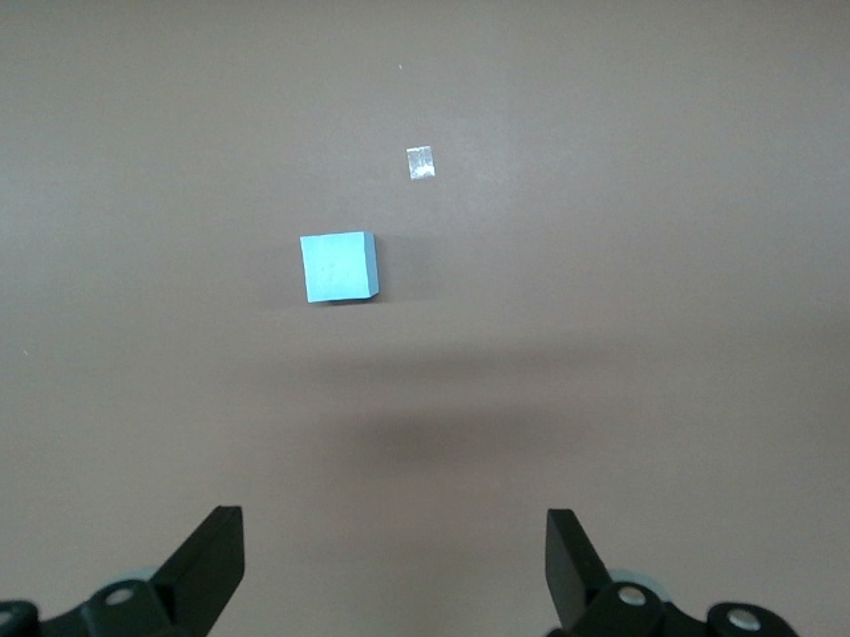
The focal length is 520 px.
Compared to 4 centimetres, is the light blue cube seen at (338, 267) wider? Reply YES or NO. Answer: YES
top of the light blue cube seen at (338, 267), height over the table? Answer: It reaches 5.8 centimetres.
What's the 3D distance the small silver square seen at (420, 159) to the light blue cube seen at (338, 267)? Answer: roughly 13.7 centimetres
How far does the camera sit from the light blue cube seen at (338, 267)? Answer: The camera is 47.0 centimetres from the light blue cube seen at (338, 267).
